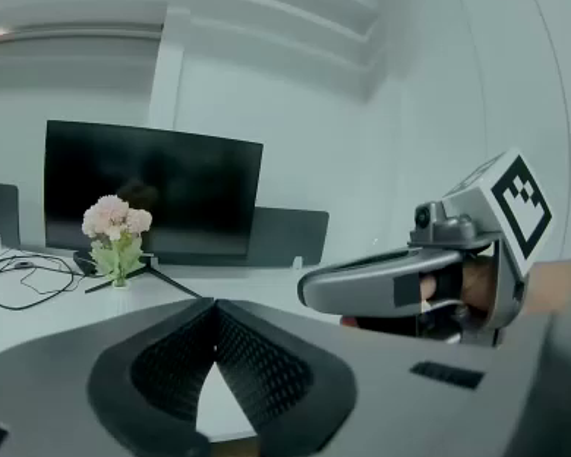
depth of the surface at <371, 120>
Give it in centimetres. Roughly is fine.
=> 106 cm
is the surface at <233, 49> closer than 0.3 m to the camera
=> no
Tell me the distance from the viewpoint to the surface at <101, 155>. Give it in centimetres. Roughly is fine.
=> 40 cm
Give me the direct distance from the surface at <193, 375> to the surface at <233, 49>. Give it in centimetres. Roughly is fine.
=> 99 cm
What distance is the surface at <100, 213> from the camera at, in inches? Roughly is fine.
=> 12 in
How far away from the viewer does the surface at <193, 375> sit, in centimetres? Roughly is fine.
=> 8 cm
